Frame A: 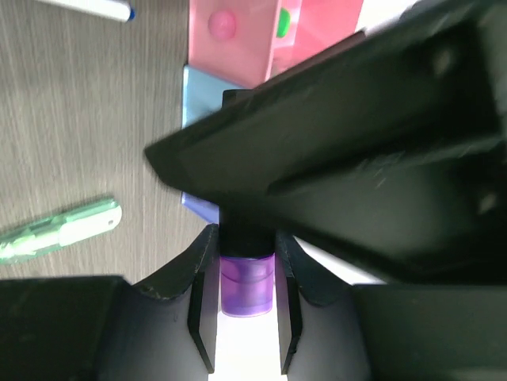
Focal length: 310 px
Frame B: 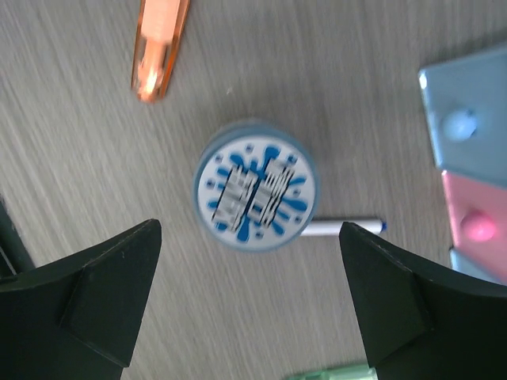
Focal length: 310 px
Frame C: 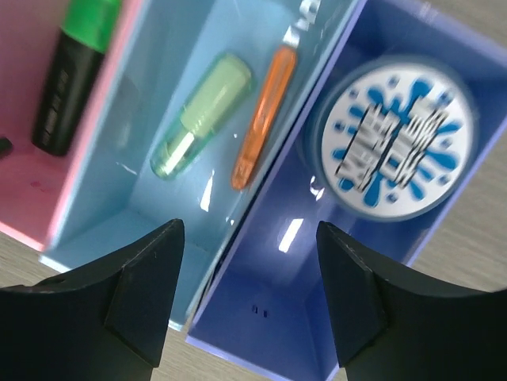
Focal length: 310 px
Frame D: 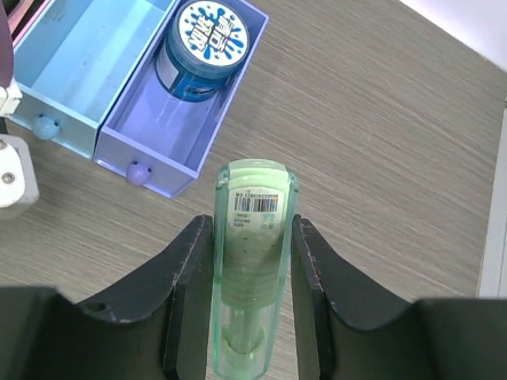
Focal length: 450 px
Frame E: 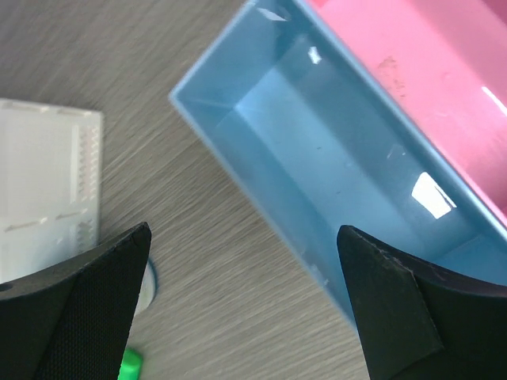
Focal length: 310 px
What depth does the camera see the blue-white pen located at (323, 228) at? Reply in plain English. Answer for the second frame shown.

From where the picture was taken, the blue-white pen located at (323, 228) is about 23.2 cm away.

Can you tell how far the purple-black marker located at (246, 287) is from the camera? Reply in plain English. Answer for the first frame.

The photo places the purple-black marker located at (246, 287) at a depth of 14.5 cm.

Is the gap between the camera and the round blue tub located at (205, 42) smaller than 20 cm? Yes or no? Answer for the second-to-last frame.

no

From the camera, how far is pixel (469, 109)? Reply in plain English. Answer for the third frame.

The distance between the lens and pixel (469, 109) is 11.7 cm.

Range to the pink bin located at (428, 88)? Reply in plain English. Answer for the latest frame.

The distance from the camera to the pink bin located at (428, 88) is 17.6 cm.

